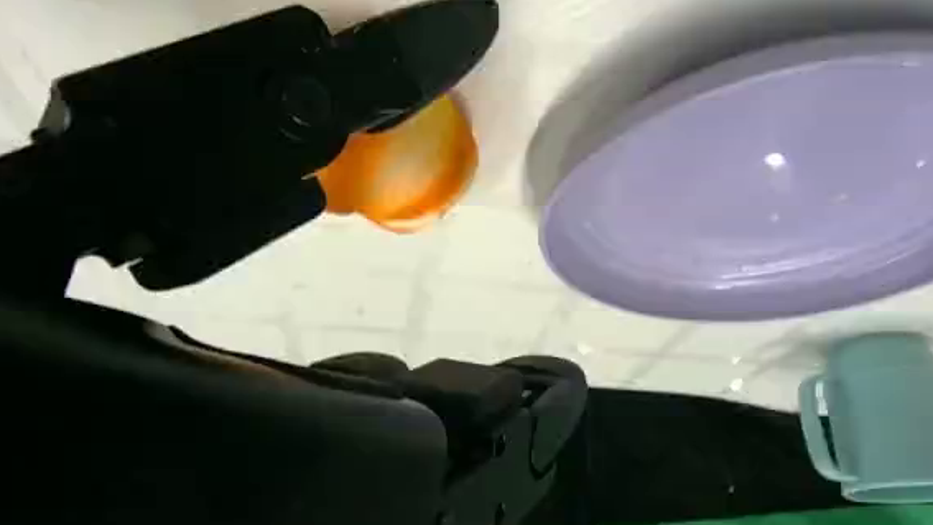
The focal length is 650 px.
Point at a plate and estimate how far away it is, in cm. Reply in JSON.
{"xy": [772, 185], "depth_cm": 27.4}
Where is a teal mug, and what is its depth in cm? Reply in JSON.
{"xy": [887, 415], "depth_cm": 38.8}
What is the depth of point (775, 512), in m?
0.878
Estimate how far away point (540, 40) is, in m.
0.212
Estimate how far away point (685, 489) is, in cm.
87.3
